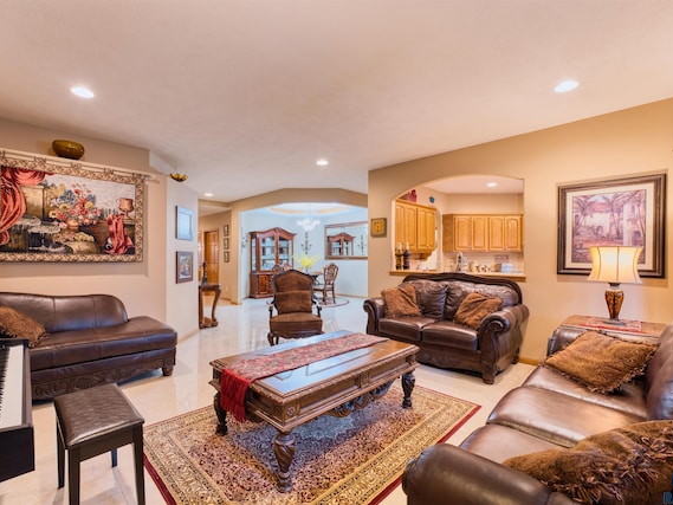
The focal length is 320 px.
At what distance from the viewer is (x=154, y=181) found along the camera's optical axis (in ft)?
13.5

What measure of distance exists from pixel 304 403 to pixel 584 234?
3454mm

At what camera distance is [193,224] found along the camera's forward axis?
5130mm

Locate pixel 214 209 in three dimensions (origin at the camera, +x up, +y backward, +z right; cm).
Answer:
(117, -855, -338)

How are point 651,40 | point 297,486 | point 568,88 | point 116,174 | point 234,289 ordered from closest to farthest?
1. point 297,486
2. point 651,40
3. point 568,88
4. point 116,174
5. point 234,289

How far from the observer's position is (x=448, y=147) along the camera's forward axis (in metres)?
4.25

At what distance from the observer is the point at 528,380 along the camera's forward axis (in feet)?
7.10

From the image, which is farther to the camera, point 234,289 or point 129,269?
point 234,289

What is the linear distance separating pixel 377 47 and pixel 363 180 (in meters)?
3.78

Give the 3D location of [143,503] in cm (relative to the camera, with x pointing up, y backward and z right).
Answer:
(-121, -149, -94)

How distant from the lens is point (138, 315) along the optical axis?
3.97m

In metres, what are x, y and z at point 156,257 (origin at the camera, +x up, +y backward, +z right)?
(-0.06, -4.16, -2.44)

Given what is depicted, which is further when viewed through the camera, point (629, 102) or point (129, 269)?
point (129, 269)

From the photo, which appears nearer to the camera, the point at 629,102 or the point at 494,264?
the point at 629,102

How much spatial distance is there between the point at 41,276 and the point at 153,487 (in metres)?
2.94

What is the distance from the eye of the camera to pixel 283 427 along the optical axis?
1695mm

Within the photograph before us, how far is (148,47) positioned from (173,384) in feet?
9.51

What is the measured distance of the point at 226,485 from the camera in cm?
173

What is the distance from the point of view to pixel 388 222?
5.07 m

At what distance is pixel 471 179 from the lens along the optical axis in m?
5.49

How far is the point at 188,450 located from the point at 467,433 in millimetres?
1921

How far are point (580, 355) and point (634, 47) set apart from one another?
2.12 m

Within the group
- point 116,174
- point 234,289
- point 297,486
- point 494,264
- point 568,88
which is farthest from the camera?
point 234,289
